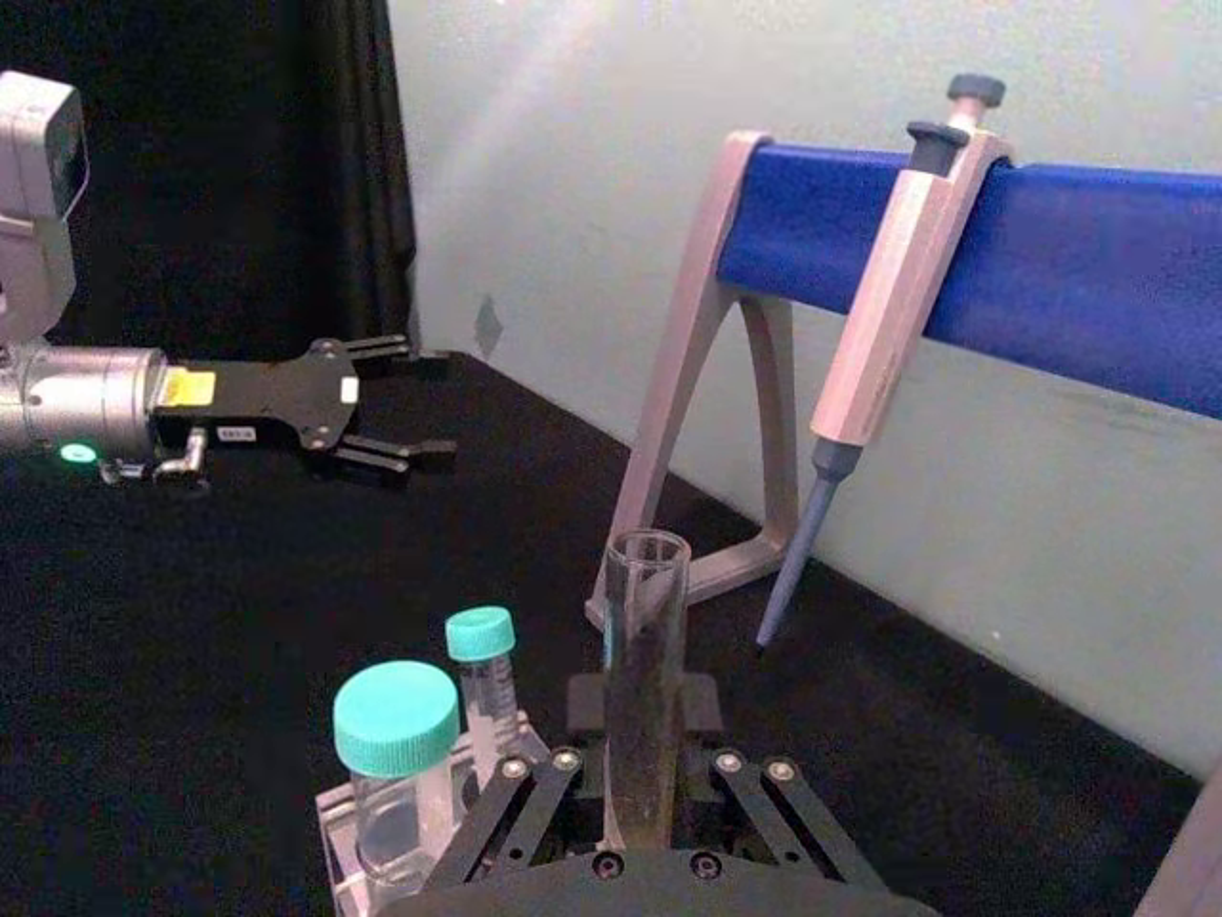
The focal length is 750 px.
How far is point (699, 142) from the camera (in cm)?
54.1
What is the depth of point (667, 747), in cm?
14.5
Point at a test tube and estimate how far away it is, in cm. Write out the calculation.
Pixel: (631, 686)
Endpoints: (606, 687), (680, 690)
Span in pixels = sqrt((680 - 606)^2 + (690 - 687)^2) = 74 px
True span ≈ 1.4 cm
Distance from the camera = focal length * true span / span in pixels = 750 * 1.4 / 74 = 14.2 cm
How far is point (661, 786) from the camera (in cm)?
14.7
